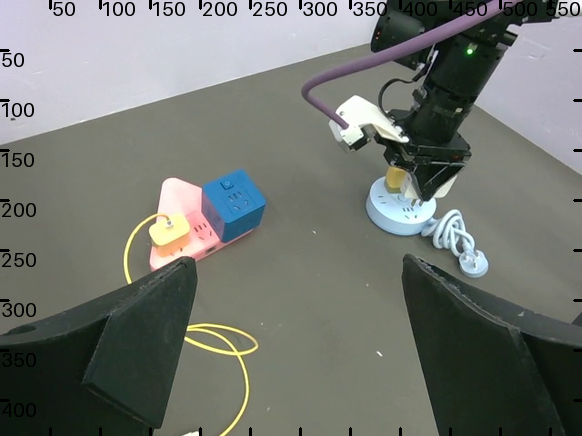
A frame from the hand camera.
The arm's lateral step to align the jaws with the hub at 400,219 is 14.7 cm to the right.
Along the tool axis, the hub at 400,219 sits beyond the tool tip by 24.8 cm.
